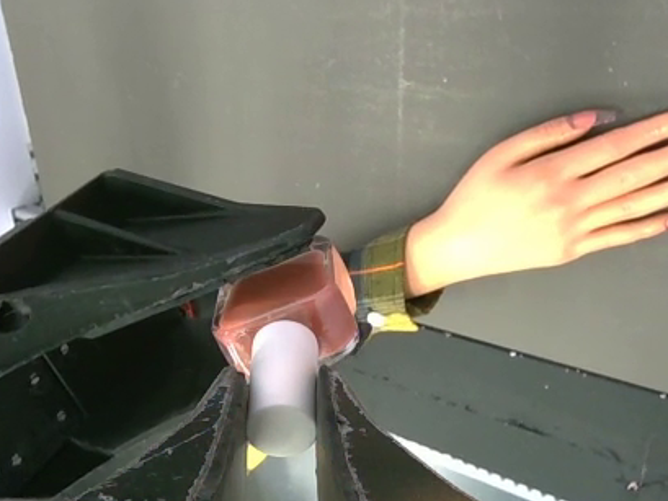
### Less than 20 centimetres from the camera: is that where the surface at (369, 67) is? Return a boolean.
False

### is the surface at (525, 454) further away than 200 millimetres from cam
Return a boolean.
True

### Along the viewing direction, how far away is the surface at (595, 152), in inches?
Close to 15.2 inches.

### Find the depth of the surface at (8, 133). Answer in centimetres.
82.1 centimetres or so.

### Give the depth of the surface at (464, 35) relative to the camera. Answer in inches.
The surface at (464, 35) sits about 17.0 inches away.

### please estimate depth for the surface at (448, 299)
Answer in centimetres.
Looks like 50.4 centimetres.

